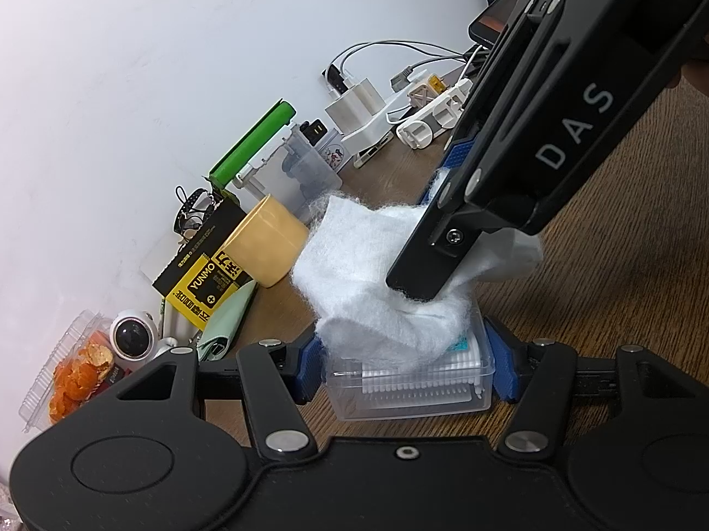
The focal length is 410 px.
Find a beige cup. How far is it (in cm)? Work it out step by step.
Position in the image: (267, 240)
Edge pixels: (243, 269), (293, 215)
Apparent size = √((293 - 243)² + (269 - 215)²) = 74 px
True size ≈ 8.9 cm
Depth = focal length · true size / apparent size = 410 · 8.9 / 74 = 49.3 cm
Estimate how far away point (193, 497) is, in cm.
4.1
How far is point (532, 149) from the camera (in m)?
0.081
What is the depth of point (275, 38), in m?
0.730
